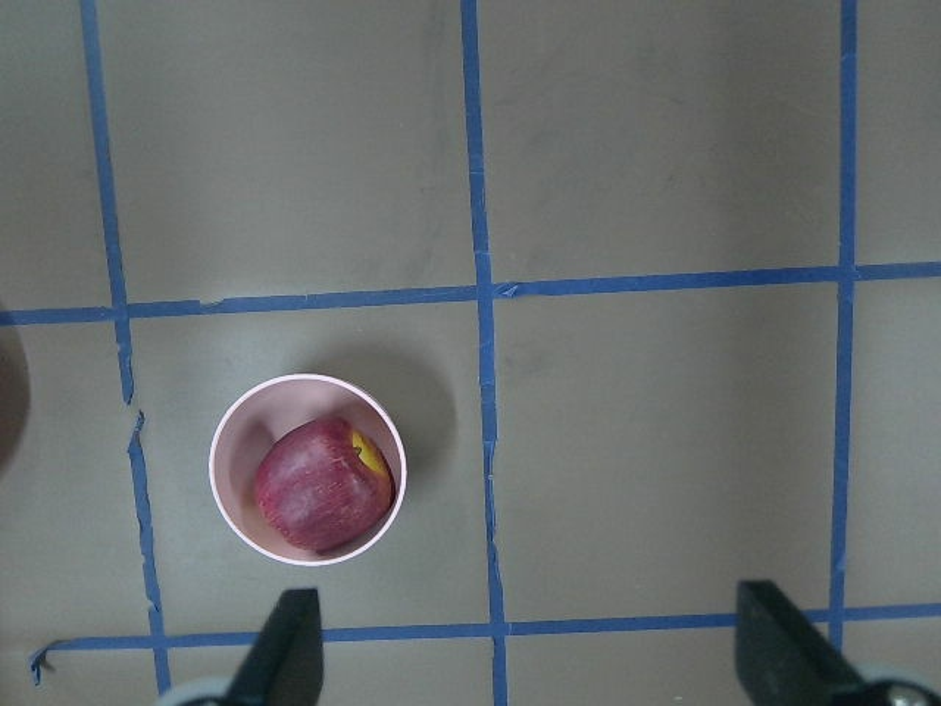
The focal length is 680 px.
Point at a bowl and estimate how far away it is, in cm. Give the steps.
Pixel: (283, 403)
Opposite edges: (209, 469), (405, 469)
Apparent size = 405 − 209 = 196 px
Real size ≈ 11.9 cm
Distance = focal length × real size ÷ apparent size = 680 × 11.9 ÷ 196 = 41.3 cm
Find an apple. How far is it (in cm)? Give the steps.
Pixel: (325, 486)
Opposite edges: (278, 529), (370, 438)
Apparent size = √((370 − 278)² + (529 − 438)²) = 129 px
Real size ≈ 7.6 cm
Distance = focal length × real size ÷ apparent size = 680 × 7.6 ÷ 129 = 40.1 cm
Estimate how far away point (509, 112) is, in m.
0.434
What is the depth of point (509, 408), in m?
0.462
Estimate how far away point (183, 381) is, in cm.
46.4
